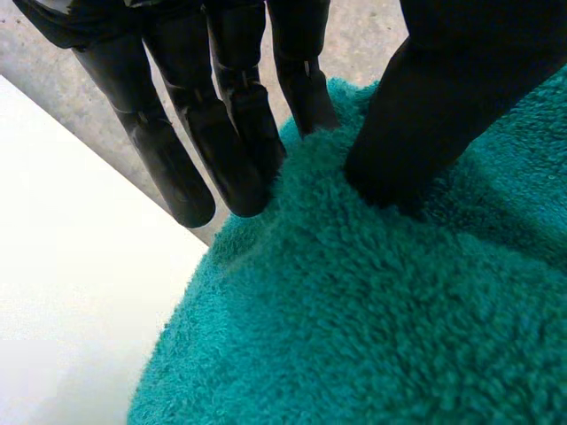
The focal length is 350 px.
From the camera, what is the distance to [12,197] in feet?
1.293

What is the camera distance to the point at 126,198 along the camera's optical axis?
473mm

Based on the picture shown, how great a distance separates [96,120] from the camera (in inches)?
18.75

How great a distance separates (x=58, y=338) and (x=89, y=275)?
0.236ft

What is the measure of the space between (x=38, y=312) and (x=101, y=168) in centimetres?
20.0

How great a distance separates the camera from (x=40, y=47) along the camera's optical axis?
17.77 inches

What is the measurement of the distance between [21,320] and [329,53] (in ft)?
1.624

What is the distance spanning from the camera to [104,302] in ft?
1.319

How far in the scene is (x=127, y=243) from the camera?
44.5 centimetres

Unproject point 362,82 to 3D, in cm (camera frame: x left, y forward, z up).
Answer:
(-11.3, 50.1, 19.2)

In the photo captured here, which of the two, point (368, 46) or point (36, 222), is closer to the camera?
point (36, 222)

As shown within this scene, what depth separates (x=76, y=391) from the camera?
35.6 cm

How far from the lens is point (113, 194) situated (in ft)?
1.528

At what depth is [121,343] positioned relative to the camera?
395 mm

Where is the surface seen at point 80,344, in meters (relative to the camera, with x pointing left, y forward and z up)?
(0.221, 0.373, -0.140)

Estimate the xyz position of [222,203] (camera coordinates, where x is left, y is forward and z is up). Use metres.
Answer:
(0.092, 0.519, 0.018)

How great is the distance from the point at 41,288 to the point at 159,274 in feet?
0.418

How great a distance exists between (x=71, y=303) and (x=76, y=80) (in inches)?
11.61

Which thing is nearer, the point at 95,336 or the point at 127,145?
the point at 95,336

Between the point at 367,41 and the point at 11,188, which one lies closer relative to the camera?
the point at 11,188
